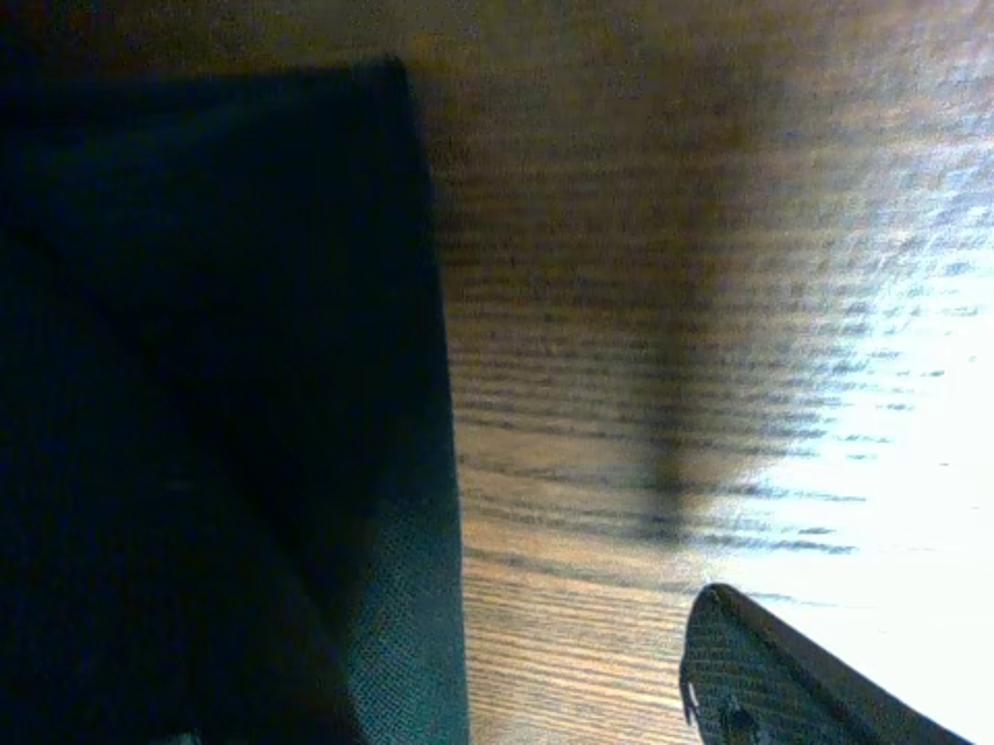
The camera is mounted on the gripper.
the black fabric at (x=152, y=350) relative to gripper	5.5 cm to the left, 2.7 cm up, 3.3 cm forward
